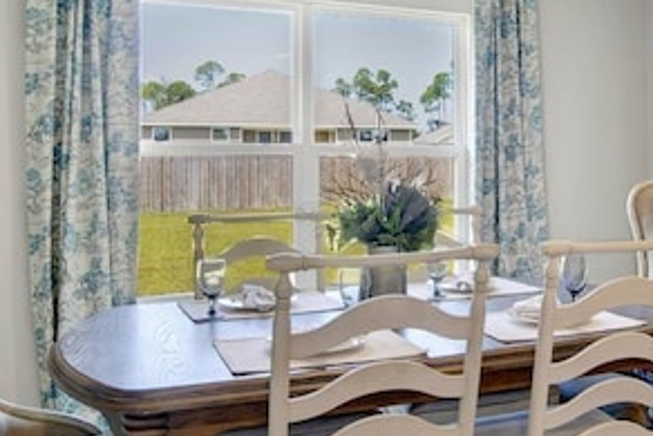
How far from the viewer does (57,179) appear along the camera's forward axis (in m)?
3.41

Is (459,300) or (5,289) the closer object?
(459,300)

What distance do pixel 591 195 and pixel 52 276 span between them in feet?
9.35

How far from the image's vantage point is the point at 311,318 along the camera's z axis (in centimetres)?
236

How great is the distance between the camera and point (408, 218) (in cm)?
223

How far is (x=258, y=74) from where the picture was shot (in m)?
3.82

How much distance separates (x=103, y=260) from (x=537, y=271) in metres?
2.15

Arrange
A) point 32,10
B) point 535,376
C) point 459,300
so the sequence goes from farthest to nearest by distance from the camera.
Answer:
point 32,10
point 459,300
point 535,376

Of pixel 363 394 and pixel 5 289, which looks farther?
pixel 5 289

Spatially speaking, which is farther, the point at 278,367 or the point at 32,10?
the point at 32,10

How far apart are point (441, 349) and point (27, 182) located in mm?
2153

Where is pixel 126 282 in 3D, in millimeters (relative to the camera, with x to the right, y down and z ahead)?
(-833, 270, 3482)

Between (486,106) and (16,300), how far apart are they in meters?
2.39

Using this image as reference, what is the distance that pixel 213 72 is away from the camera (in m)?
3.76

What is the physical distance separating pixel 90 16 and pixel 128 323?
1564 mm

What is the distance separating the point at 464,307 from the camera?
2374 millimetres

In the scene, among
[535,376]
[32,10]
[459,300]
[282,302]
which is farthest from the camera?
[32,10]

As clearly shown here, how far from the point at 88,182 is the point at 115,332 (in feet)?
4.22

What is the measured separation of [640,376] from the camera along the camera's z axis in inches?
90.7

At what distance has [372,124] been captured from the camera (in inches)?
157

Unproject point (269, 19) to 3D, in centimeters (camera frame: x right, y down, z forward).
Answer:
(-27, -98, 382)

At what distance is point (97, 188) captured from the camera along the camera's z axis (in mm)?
3399

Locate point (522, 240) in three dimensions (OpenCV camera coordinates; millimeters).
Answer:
(1061, 121, 4047)
